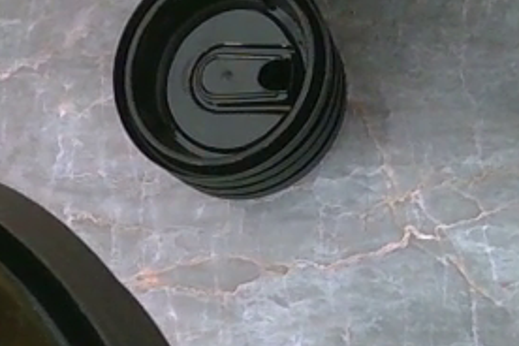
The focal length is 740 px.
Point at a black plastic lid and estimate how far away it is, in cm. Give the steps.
Location: (232, 78)
Edge pixels: (124, 127), (329, 34)
Apparent span = sqrt((329 - 124)^2 + (127 - 34)^2) = 225 px
Real span ≈ 8.9 cm
Depth = focal length * real span / apparent span = 740 * 8.9 / 225 = 29.3 cm
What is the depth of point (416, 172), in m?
0.306
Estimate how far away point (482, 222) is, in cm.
29.2
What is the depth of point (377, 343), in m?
0.303
